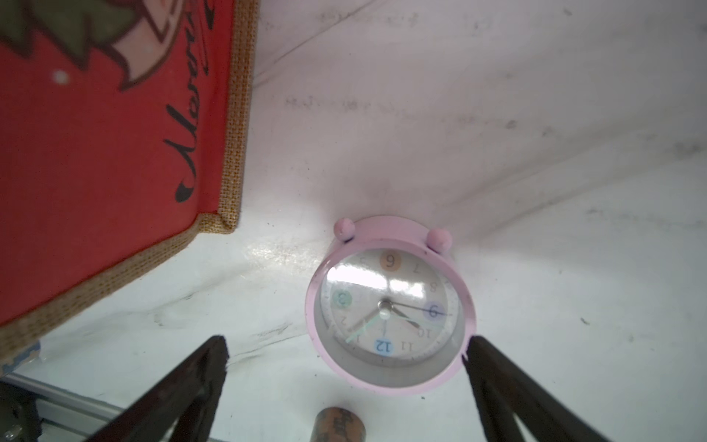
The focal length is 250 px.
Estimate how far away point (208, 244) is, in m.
0.173
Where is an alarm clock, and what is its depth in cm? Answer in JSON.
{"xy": [390, 307], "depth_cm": 13.5}
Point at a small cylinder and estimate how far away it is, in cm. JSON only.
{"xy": [341, 425], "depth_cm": 17.4}
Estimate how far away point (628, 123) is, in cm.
11.7
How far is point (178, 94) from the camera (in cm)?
10.4
